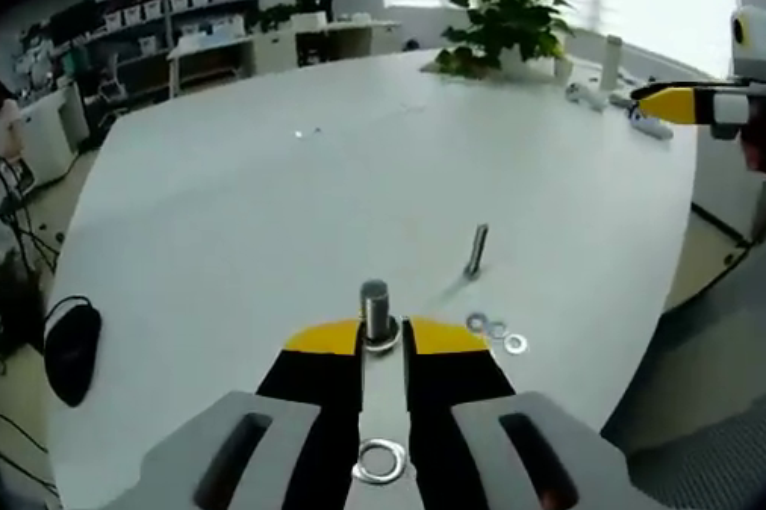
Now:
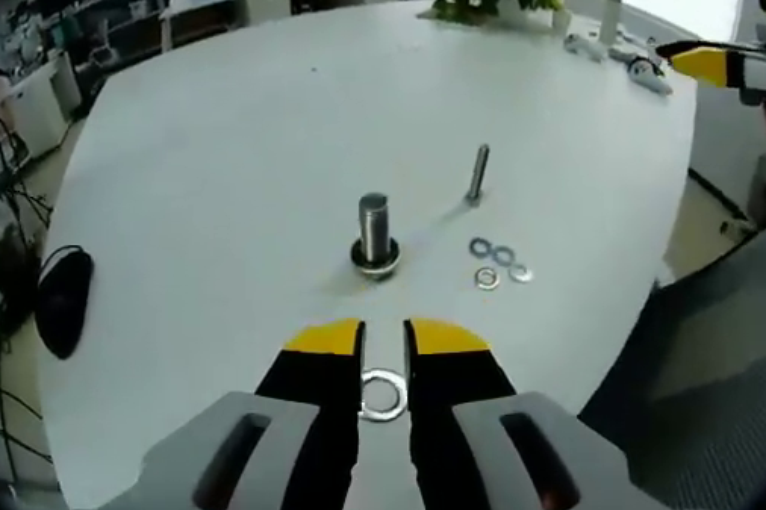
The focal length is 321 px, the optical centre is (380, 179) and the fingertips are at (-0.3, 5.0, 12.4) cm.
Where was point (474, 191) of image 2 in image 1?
[473, 264]
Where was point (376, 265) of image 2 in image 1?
[376, 342]
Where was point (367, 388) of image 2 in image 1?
[365, 455]
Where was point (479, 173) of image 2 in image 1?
[478, 248]
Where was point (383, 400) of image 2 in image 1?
[382, 465]
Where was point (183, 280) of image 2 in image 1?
[191, 342]
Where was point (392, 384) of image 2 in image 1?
[390, 451]
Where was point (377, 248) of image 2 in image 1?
[378, 328]
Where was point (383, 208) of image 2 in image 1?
[384, 295]
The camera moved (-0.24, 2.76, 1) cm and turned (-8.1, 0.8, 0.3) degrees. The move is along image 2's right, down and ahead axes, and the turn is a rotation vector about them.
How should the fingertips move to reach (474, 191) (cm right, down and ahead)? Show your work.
In image 1: (473, 264)
Lens distortion: too large to triangulate
Depth ≈ 28.2 cm
Right of the camera ≈ 8.5 cm
Down from the camera ≈ 1.1 cm
From the fingertips = (right, down, depth) − fingertips = (8.5, 1.1, 28.2) − (-0.3, 5.0, 12.4) = (8.8, -3.9, 15.8) cm
If I closed now, would that point be between the fingertips? no
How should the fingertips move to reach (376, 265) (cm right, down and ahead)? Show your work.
In image 1: (376, 342)
Lens distortion: too large to triangulate
Depth ≈ 22.1 cm
Right of the camera ≈ -0.3 cm
Down from the camera ≈ 6.1 cm
From the fingertips = (right, down, depth) − fingertips = (-0.3, 6.1, 22.1) − (-0.3, 5.0, 12.4) = (0.0, 1.1, 9.7) cm
If I closed now, would that point be between the fingertips? no
